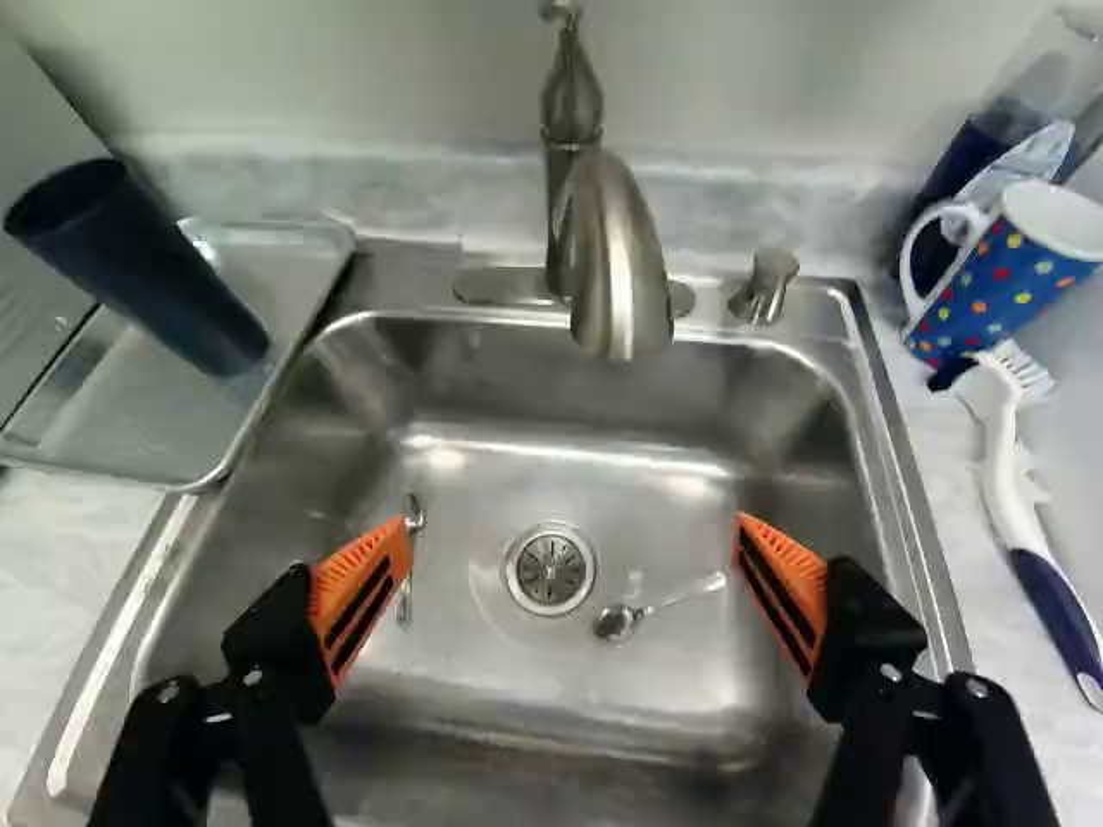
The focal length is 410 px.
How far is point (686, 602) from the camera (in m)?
0.49
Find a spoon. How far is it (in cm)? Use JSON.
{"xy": [614, 622], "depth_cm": 48.7}
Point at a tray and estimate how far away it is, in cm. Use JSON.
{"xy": [154, 416], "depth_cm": 37.7}
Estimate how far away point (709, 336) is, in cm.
42.5
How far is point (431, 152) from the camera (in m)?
0.42
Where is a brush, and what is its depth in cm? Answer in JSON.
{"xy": [1010, 472], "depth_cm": 32.3}
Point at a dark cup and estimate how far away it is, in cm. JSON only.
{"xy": [140, 266], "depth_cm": 29.4}
